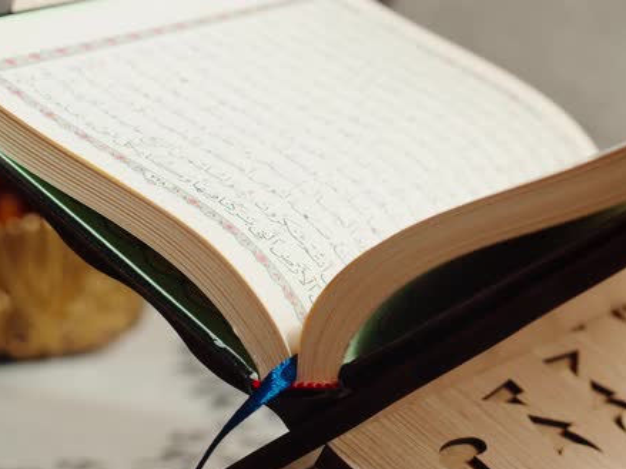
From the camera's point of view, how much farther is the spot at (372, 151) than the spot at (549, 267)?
roughly 3.4 inches
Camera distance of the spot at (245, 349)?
roughly 17.0 inches
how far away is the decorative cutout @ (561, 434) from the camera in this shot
roughly 18.0 inches
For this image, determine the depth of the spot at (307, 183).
roughly 18.4 inches
